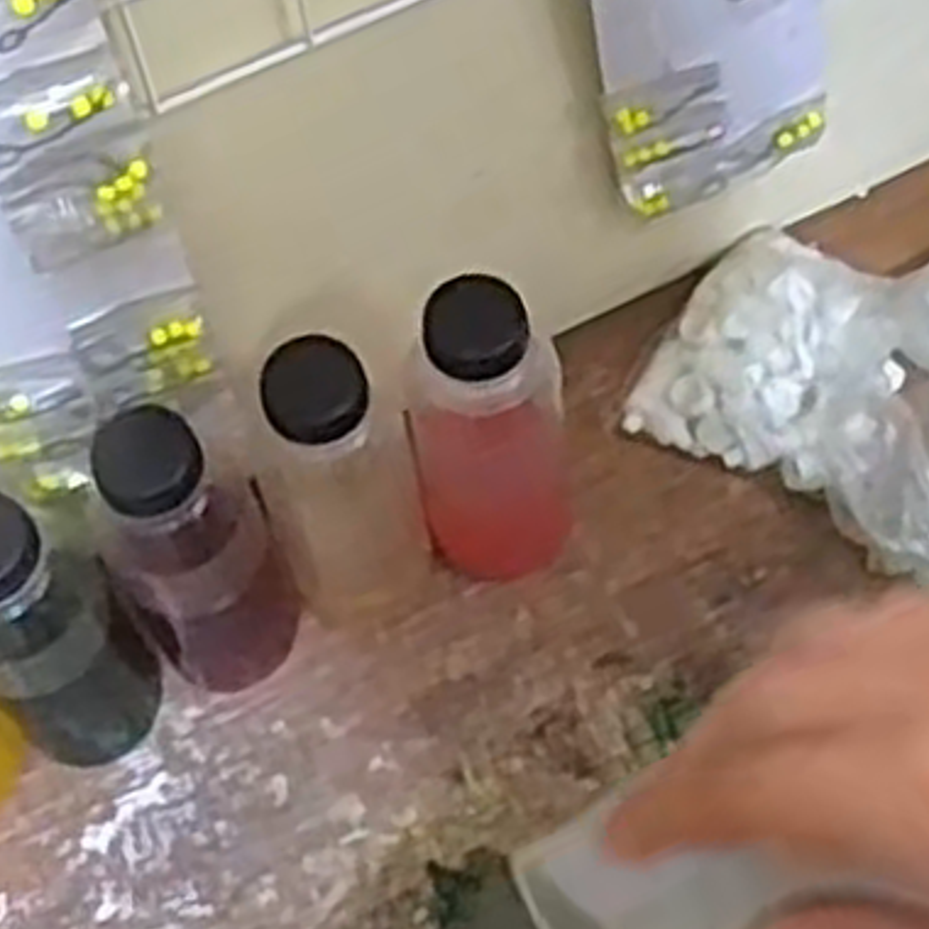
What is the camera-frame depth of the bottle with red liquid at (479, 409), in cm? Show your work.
Opposite edges: (473, 273), (499, 580)
Real span across the line of sight ~ 13.1 cm
Span in pixels = sqrt((499 - 473)**2 + (580 - 273)**2) = 308 px
Focal length ~ 1630 px
Distance from the camera = focal length * real span / span in pixels = 1630 * 13.1 / 308 = 69.3 cm
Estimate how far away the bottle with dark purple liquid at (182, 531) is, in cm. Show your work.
Opposite edges: (128, 406), (251, 687)
Real span across the line of sight ~ 12.8 cm
Span in pixels = sqrt((251 - 128)**2 + (687 - 406)**2) = 307 px
Distance from the camera = focal length * real span / span in pixels = 1630 * 12.8 / 307 = 68.0 cm
